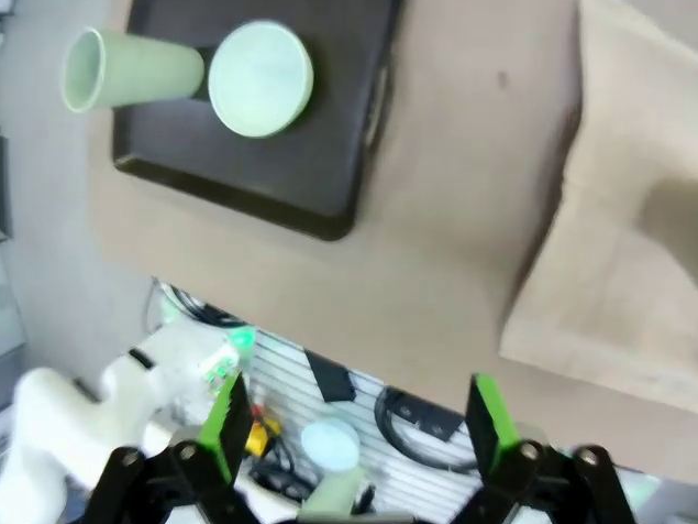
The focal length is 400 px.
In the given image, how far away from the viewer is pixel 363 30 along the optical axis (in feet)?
1.15

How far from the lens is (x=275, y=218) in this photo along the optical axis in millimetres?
429

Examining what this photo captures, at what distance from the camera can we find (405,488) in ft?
2.32

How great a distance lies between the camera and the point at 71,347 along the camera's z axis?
2.59 metres

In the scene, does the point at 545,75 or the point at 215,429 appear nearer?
the point at 215,429

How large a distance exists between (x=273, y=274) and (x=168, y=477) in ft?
1.32

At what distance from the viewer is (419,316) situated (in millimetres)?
426

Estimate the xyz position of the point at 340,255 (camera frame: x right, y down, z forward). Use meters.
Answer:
(-0.010, -0.007, 0.440)

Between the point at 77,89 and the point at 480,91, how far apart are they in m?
0.41

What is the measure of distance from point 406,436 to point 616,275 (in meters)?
0.48

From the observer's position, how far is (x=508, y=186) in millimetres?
350

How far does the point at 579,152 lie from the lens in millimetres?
294

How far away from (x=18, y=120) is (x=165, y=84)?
3029 mm

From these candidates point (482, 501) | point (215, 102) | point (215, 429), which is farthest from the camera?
point (215, 102)

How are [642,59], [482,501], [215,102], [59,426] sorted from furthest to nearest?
[59,426]
[215,102]
[642,59]
[482,501]

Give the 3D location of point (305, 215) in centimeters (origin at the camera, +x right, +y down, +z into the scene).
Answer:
(-4.8, -5.1, 43.0)

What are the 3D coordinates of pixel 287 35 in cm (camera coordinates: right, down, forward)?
(-5.6, -20.8, 32.5)

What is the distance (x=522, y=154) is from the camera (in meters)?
0.34

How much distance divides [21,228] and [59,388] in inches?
119.80

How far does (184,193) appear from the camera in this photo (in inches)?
18.18

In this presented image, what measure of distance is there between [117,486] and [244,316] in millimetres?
455

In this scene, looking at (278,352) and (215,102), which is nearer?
(215,102)

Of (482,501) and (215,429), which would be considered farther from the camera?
(215,429)
